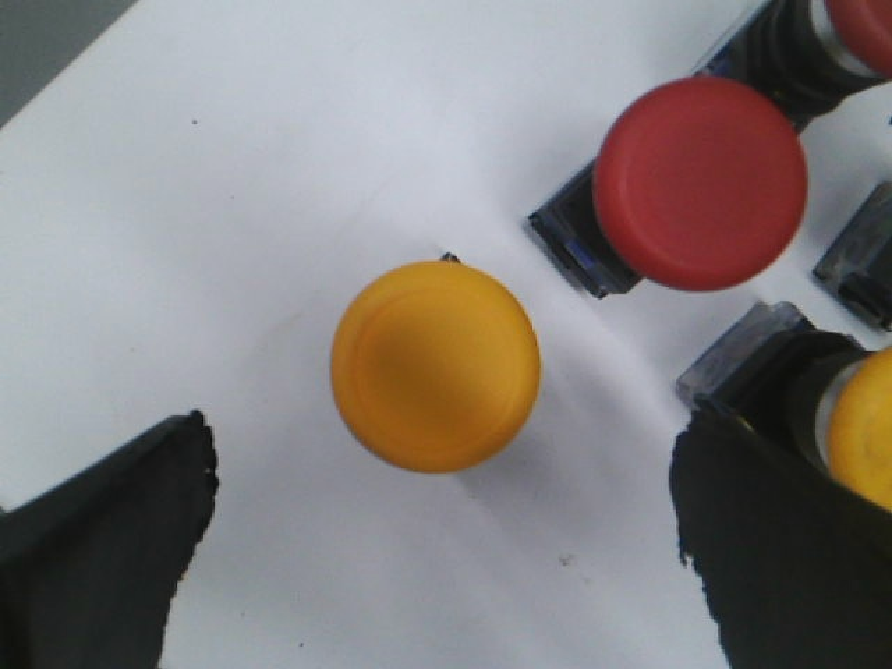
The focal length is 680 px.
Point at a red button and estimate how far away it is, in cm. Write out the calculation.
Pixel: (701, 184)
Endpoints: (625, 259), (775, 109)
Size in pixels = √((775 − 625)² + (259 − 109)²) = 212 px
Actual size ≈ 3.7 cm
Distance from the camera = focal length × actual size / size in pixels = 680 × 3.7 / 212 = 11.9 cm
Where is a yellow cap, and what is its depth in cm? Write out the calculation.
Pixel: (435, 351)
Endpoints: (435, 261), (435, 471)
Size in pixels = 471 − 261 = 210 px
Actual size ≈ 3.8 cm
Distance from the camera = focal length × actual size / size in pixels = 680 × 3.8 / 210 = 12.3 cm
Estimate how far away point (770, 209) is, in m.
0.123
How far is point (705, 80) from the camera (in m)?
0.124
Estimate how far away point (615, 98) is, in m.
0.197
